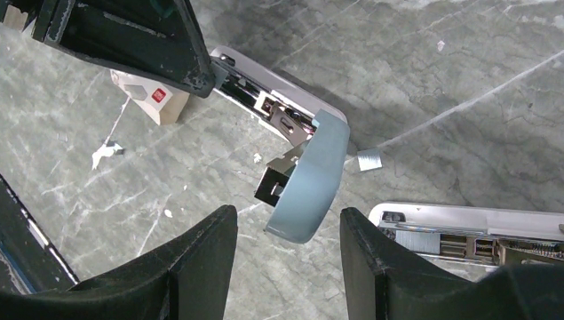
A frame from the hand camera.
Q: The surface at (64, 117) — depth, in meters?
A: The surface at (64, 117) sits about 0.351 meters away.
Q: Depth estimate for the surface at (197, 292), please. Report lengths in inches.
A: Close to 3.7 inches.
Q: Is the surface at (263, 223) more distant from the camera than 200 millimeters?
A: yes
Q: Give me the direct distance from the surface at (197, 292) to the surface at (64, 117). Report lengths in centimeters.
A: Roughly 31.6 centimeters in a straight line.
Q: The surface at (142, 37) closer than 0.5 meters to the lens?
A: yes
